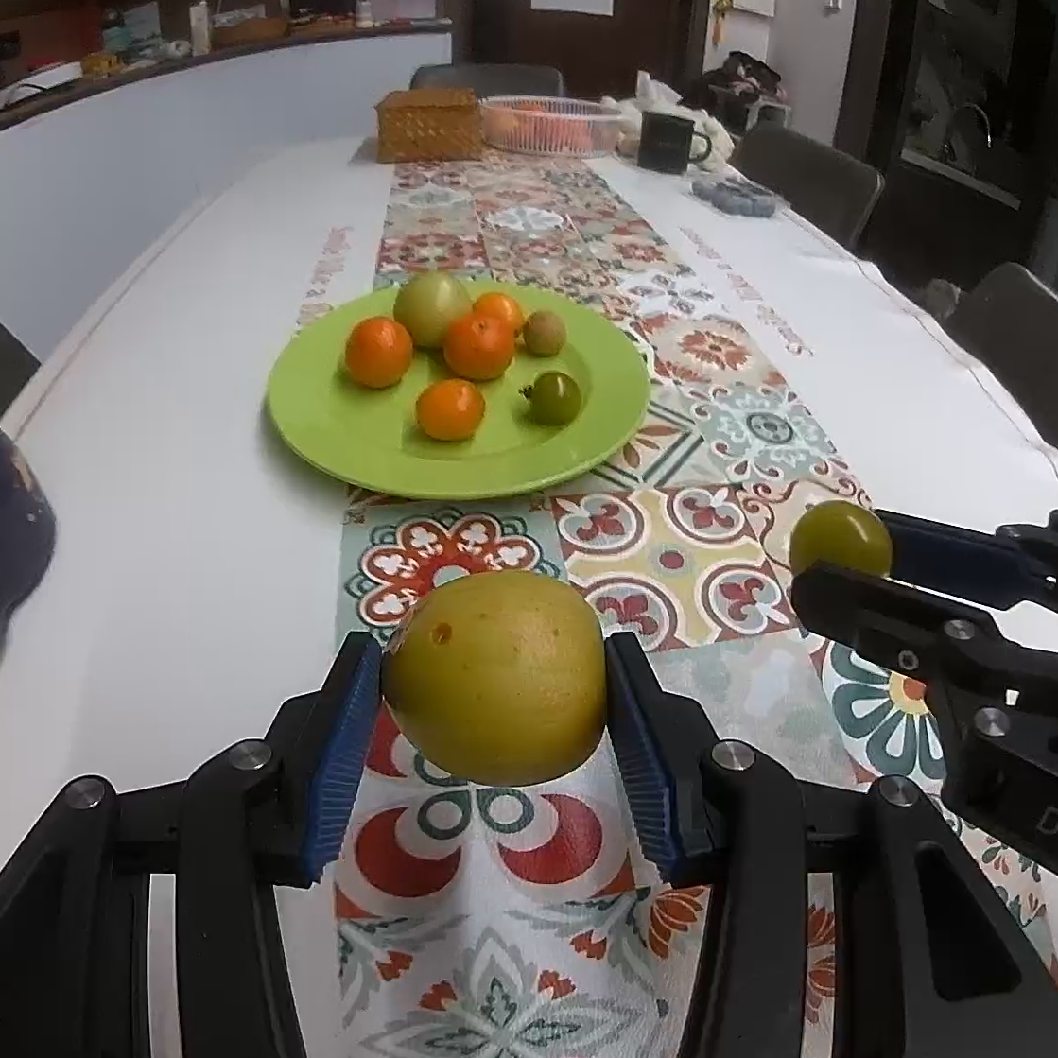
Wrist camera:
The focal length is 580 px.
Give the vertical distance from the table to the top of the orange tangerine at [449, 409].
It reaches 3.3 centimeters.
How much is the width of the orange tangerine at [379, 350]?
3.9 centimeters or so.
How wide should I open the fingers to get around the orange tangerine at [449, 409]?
Probably around 3.4 centimeters.
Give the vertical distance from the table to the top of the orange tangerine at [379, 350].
Its top is 4.3 centimeters up.
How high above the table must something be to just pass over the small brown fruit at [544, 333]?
It reaches 3.1 centimeters.
